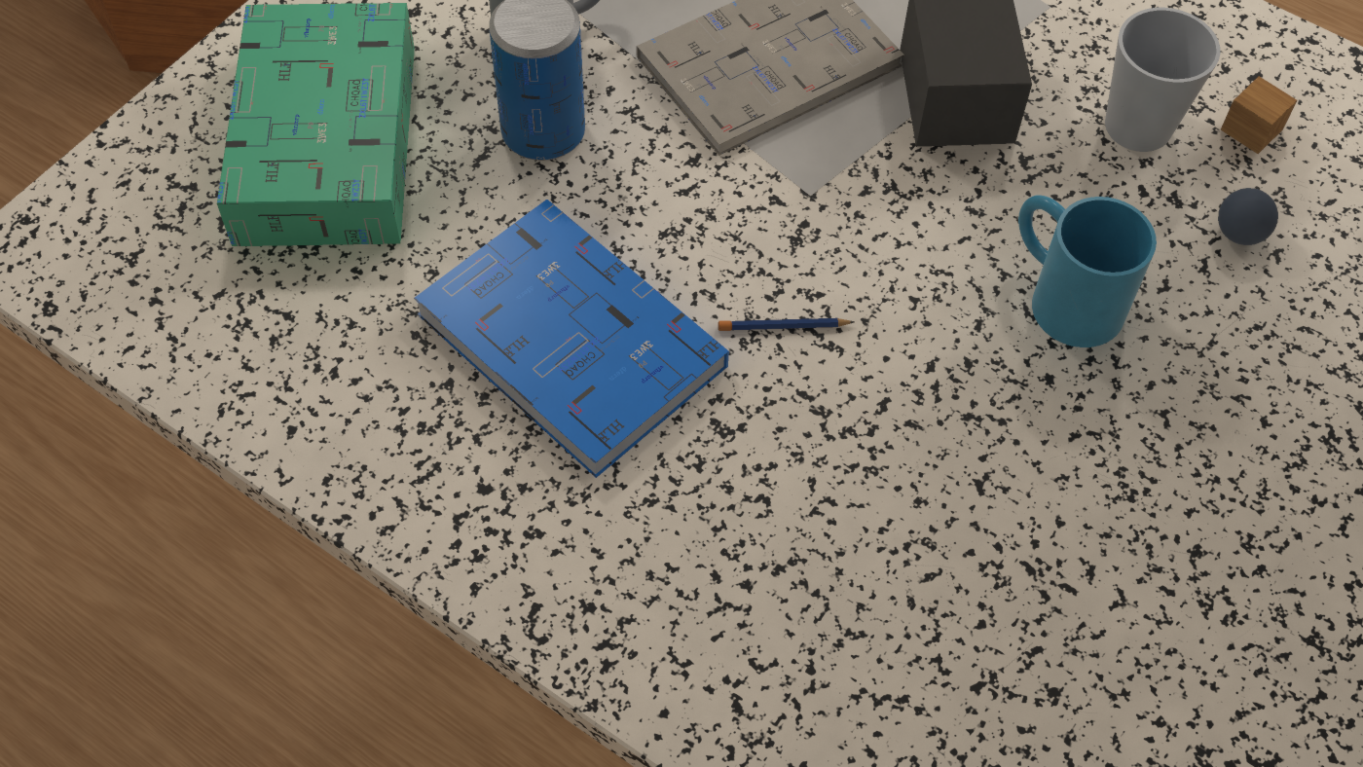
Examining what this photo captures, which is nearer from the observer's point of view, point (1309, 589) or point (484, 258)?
point (1309, 589)

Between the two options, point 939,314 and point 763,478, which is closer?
point 763,478

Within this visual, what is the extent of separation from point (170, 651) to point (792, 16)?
1154 mm

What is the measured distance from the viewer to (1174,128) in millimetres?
1289

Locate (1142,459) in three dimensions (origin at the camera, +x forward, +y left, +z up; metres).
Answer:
(1.157, -0.321, -0.053)

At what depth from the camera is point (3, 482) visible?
2.137 m

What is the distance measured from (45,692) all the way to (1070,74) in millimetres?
1397

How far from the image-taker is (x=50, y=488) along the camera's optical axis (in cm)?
213.4

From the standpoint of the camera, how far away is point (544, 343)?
3.855 ft

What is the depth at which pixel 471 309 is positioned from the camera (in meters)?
1.189

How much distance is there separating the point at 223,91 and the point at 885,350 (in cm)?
56.6

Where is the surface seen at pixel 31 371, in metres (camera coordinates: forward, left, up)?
(2.227, 0.870, 0.016)

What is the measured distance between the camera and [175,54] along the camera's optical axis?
2.468 m

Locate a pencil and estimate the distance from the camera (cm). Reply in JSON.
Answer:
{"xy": [782, 324], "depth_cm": 120.5}

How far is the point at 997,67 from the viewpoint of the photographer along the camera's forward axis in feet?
4.120

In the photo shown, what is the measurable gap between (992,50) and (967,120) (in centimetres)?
5.6

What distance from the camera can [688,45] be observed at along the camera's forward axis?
1338 millimetres

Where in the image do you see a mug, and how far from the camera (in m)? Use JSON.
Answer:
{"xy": [1079, 289], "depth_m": 1.153}

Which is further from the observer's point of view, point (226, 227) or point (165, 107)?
point (165, 107)
